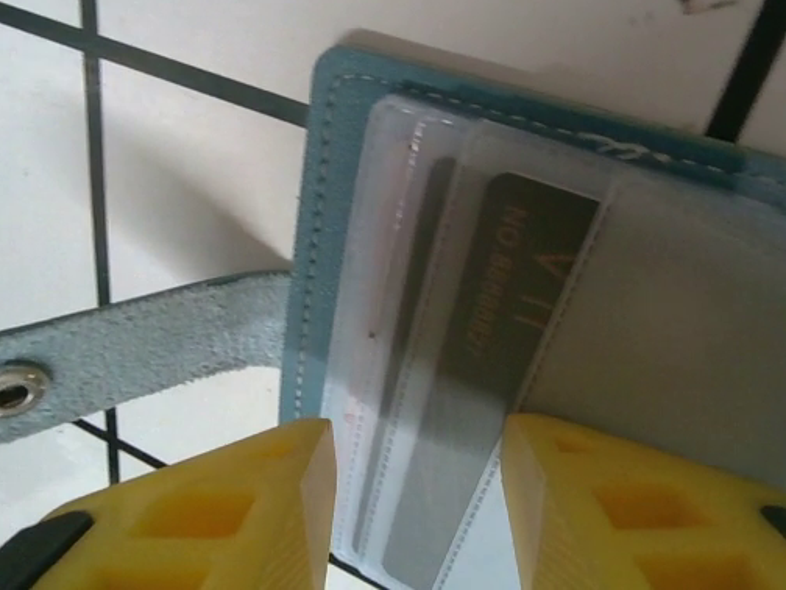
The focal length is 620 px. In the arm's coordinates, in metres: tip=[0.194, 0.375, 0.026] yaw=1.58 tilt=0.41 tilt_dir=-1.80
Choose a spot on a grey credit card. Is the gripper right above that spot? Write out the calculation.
Grey credit card: pixel (535, 223)
Going straight down, the gripper lands at: (435, 426)
Error right in the image ≈ 0.015 m
Error up in the image ≈ 0.037 m
Image right, in the arm's axes = (cos(yaw), sin(yaw)) = (cos(1.58), sin(1.58)) = (-0.009, 1.000)
Image up, in the arm's axes = (-sin(yaw), cos(yaw)) = (-1.000, -0.009)
Move = error right * image right + error up * image up = 0.015 * (-0.009, 1.000) + 0.037 * (-1.000, -0.009) = (-0.037, 0.015) m
Target = tip + move = (0.194, 0.375) + (-0.037, 0.015) = (0.157, 0.390) m
Length of the move = sqrt((-0.037)^2 + 0.015^2) = 0.040 m
Lined up (within 0.02 m)? 0.040 >= 0.02, so no
